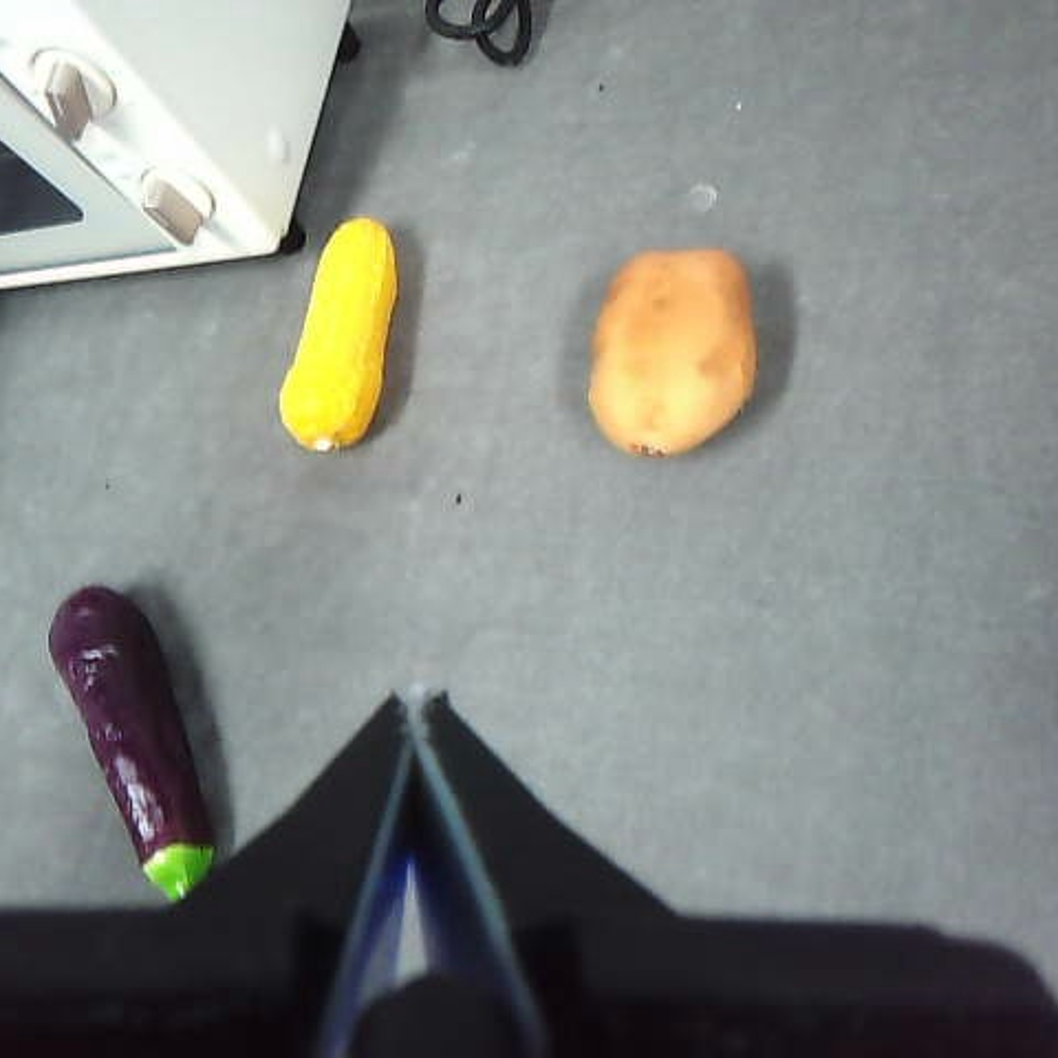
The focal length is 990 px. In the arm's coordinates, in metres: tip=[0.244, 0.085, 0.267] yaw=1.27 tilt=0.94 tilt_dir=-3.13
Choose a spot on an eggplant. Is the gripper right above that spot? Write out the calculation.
Eggplant: pixel (131, 739)
Going straight down, the gripper lands at: (703, 943)
Offset right in the picture ~ -0.230 m
Offset up in the picture ~ 0.087 m
Picture right, in the arm's axes = (cos(yaw), sin(yaw)) = (cos(1.27), sin(1.27)) = (0.296, 0.955)
Picture up, in the arm's axes = (-sin(yaw), cos(yaw)) = (-0.955, 0.296)
Move = offset right * picture right + offset up * picture up = -0.230 * (0.296, 0.955) + 0.087 * (-0.955, 0.296) = (-0.151, -0.194) m
New position = tip + move = (0.244, 0.085) + (-0.151, -0.194) = (0.093, -0.109) m
Distance to move = sqrt((-0.151)**2 + (-0.194)**2) = 0.246 m
Lined up (within 0.02 m)? 0.246 >= 0.02, so no
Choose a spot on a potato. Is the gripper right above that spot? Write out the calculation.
Potato: pixel (671, 351)
Going straight down, the gripper lands at: (703, 943)
Offset right in the picture ~ 0.024 m (measured parallel to the ground, though from here the point appears left of the landing spot)
Offset up in the picture ~ 0.201 m
Picture right, in the arm's axes = (cos(yaw), sin(yaw)) = (cos(1.27), sin(1.27)) = (0.296, 0.955)
Picture up, in the arm's axes = (-sin(yaw), cos(yaw)) = (-0.955, 0.296)
Move = offset right * picture right + offset up * picture up = 0.024 * (0.296, 0.955) + 0.201 * (-0.955, 0.296) = (-0.185, 0.082) m
New position = tip + move = (0.244, 0.085) + (-0.185, 0.082) = (0.059, 0.167) m
Distance to move = sqrt((-0.185)**2 + 0.082**2) = 0.202 m
Lined up (within 0.02 m)? 0.202 >= 0.02, so no
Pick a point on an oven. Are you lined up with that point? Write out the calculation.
Oven: pixel (12, 133)
Going straight down, the gripper lands at: (703, 943)
Offset right in the picture ~ -0.259 m
Offset up in the picture ~ 0.352 m
Picture right, in the arm's axes = (cos(yaw), sin(yaw)) = (cos(1.27), sin(1.27)) = (0.296, 0.955)
Picture up, in the arm's axes = (-sin(yaw), cos(yaw)) = (-0.955, 0.296)
Move = offset right * picture right + offset up * picture up = -0.259 * (0.296, 0.955) + 0.352 * (-0.955, 0.296) = (-0.413, -0.143) m
New position = tip + move = (0.244, 0.085) + (-0.413, -0.143) = (-0.169, -0.058) m
Distance to move = sqrt((-0.413)**2 + (-0.143)**2) = 0.437 m
Lined up (within 0.02 m)? 0.437 >= 0.02, so no
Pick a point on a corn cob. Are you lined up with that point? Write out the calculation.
Corn cob: pixel (342, 331)
Going straight down, the gripper lands at: (703, 943)
Offset right in the picture ~ -0.128 m
Offset up in the picture ~ 0.270 m
Picture right, in the arm's axes = (cos(yaw), sin(yaw)) = (cos(1.27), sin(1.27)) = (0.296, 0.955)
Picture up, in the arm's axes = (-sin(yaw), cos(yaw)) = (-0.955, 0.296)
Move = offset right * picture right + offset up * picture up = -0.128 * (0.296, 0.955) + 0.270 * (-0.955, 0.296) = (-0.296, -0.042) m
New position = tip + move = (0.244, 0.085) + (-0.296, -0.042) = (-0.052, 0.043) m
Distance to move = sqrt((-0.296)**2 + (-0.042)**2) = 0.299 m
Lined up (within 0.02 m)? 0.299 >= 0.02, so no
